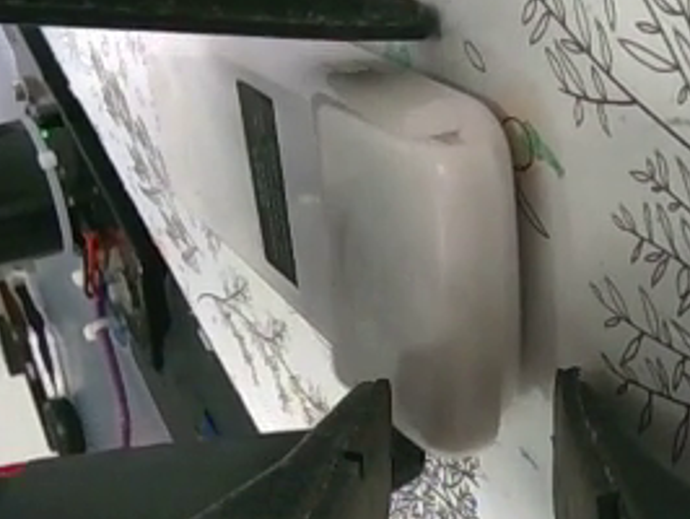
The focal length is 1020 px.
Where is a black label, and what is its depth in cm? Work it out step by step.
Pixel: (255, 105)
Edges: (254, 90), (281, 272)
Span in the image = √((281 − 254)² + (272 − 90)²) = 184 px
Real span ≈ 3.5 cm
Depth = focal length × real span ÷ span in the image = 1020 × 3.5 ÷ 184 = 19.4 cm
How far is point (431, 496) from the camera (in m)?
0.212
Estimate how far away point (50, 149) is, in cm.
43.7
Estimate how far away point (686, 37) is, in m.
0.111
